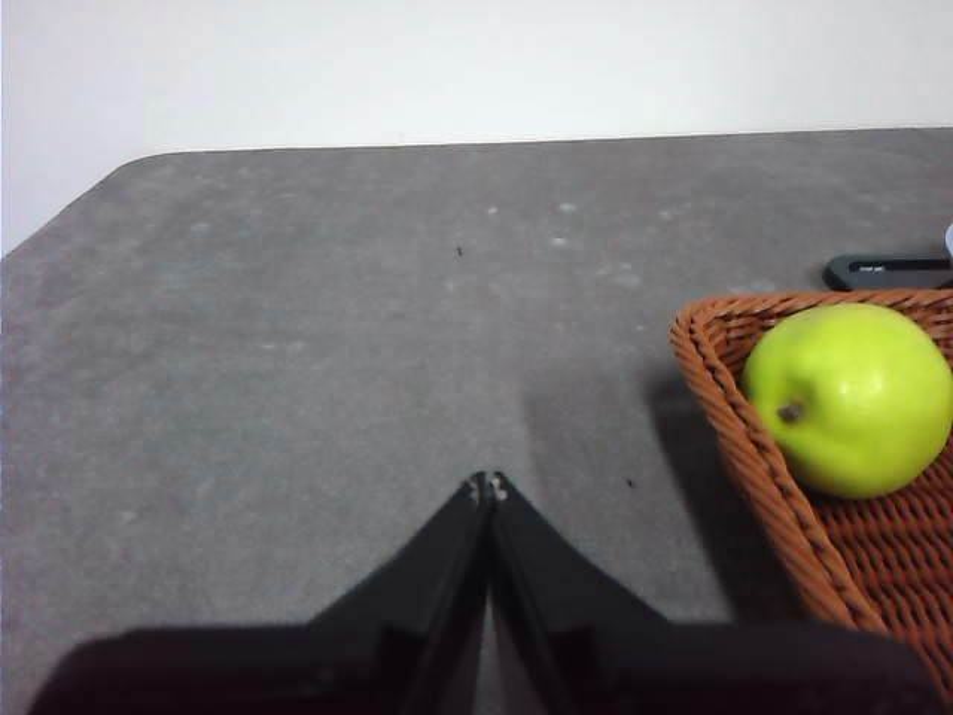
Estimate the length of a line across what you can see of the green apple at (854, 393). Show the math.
Physical span ≈ 7.1 cm
Endpoints: (805, 310), (908, 483)
Span in the image = sqrt((908 - 805)^2 + (483 - 310)^2) = 201 px
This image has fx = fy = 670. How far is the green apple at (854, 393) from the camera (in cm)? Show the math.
Distance from the camera = focal length * physical span / span in the image = 670 * 7.1 / 201 = 23.7 cm
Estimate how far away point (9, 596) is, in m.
0.252
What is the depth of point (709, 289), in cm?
44.5
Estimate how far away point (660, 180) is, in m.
0.625
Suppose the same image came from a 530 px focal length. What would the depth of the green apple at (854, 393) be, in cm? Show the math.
Distance from the camera = focal length * physical span / span in the image = 530 * 7.1 / 201 = 18.7 cm
